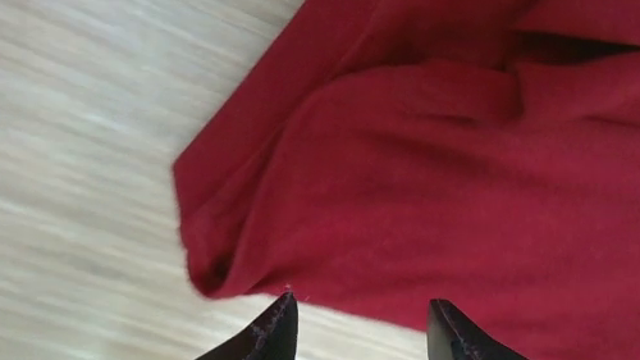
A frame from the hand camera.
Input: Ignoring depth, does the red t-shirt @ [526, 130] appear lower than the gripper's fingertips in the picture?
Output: No.
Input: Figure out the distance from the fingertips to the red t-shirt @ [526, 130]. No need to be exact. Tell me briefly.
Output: 3 inches from the fingertips.
